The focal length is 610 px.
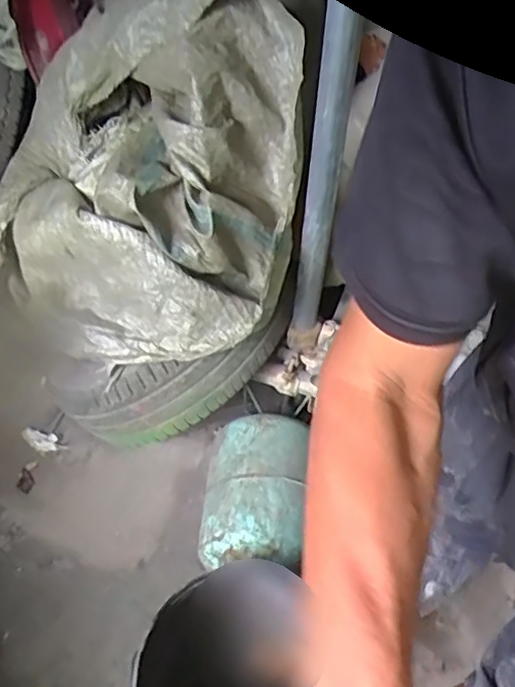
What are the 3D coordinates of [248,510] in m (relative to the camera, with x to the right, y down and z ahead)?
(-0.015, 0.296, 1.068)

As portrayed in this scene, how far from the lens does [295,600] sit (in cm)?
98.0

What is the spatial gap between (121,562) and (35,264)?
2.030 ft

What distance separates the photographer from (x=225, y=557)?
105.0cm

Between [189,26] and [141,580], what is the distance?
3.270ft

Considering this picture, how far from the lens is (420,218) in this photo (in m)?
0.29

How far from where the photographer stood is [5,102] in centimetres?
125.8

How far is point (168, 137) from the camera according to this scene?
910 millimetres

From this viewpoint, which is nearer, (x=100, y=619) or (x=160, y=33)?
(x=160, y=33)

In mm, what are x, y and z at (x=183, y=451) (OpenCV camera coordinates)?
(-171, 248, 1394)

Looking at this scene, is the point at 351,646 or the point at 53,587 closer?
the point at 351,646

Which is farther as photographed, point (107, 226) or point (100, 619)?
point (100, 619)

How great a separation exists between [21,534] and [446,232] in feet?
3.91

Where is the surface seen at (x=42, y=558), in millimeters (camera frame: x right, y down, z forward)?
(-430, 430, 1212)

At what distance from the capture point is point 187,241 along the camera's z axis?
95.3 cm

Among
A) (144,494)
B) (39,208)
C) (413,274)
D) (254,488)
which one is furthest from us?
(144,494)

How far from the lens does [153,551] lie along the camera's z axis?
1244 millimetres

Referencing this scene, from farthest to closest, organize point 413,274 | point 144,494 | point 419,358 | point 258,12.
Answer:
1. point 144,494
2. point 258,12
3. point 419,358
4. point 413,274

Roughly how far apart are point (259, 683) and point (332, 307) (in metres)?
0.67

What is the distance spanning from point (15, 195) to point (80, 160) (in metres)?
0.13

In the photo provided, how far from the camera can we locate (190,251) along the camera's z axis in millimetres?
956

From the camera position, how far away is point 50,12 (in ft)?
3.50

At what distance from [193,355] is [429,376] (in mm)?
700
